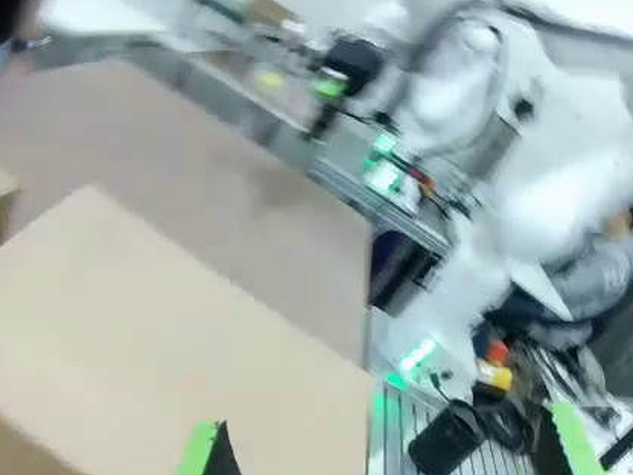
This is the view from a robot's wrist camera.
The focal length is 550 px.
Input: I'd like to know which is nearer the camera: point x=423, y=463 or point x=90, y=43.
Output: point x=423, y=463
Input: How far does point x=146, y=174 lie from the point of view of this shot (metres)? Digits only.
Output: 0.672
Input: camera to point x=518, y=427 distance pls
Measure in metres. Digits only.
Output: 0.994
Input: Which is the more faraway one, point x=247, y=157 or point x=402, y=200?
Output: point x=402, y=200
Input: Check whether the distance from the camera to point x=352, y=17 exceeds 2 m.
Output: Yep.
Input: Say how far point x=423, y=463 is from point x=402, y=200. Measure in metres. Digits only.
Output: 1.328
